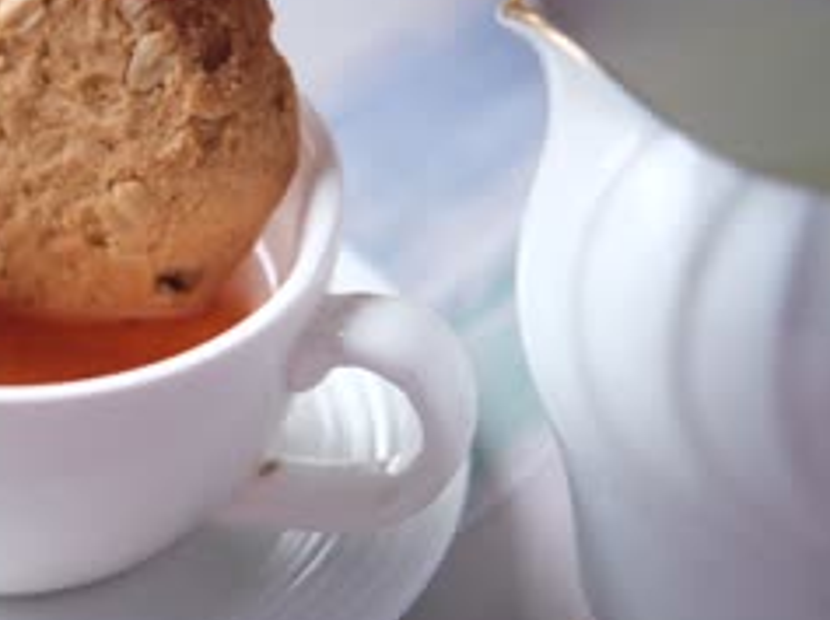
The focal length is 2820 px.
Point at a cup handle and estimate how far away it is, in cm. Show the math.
Pixel: (369, 481)
Edges: (306, 527), (432, 313)
Size in pixels = √((432 − 306)² + (527 − 313)²) = 248 px
Actual size ≈ 3.4 cm
Distance = focal length × actual size / size in pixels = 2820 × 3.4 / 248 = 38.7 cm
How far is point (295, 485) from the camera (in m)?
0.40
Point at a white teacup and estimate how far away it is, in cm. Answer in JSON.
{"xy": [33, 436], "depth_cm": 36.6}
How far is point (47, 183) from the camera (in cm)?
39.2
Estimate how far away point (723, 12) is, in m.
0.39
